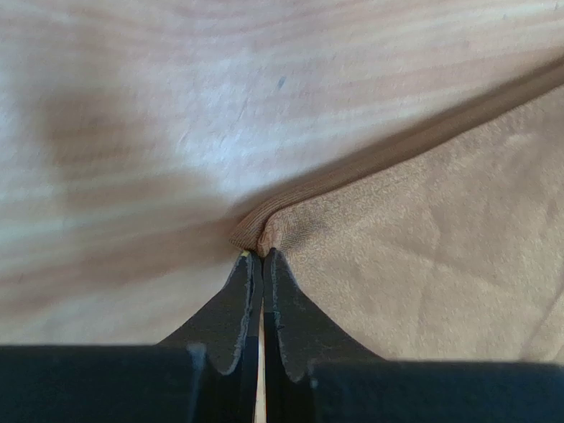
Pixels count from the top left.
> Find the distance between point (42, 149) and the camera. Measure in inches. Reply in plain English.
From the lens, point (42, 149) is about 4.7 in away.
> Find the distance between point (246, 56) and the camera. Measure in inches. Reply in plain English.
From the lens, point (246, 56) is about 5.1 in away.
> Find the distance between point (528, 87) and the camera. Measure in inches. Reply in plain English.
From the lens, point (528, 87) is about 7.0 in away.
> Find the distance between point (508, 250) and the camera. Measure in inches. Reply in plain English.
From the lens, point (508, 250) is about 8.3 in away.
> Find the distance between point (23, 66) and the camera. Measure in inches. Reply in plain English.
From the lens, point (23, 66) is about 4.3 in away.
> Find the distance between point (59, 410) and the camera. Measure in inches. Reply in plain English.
From the lens, point (59, 410) is about 1.2 in away.
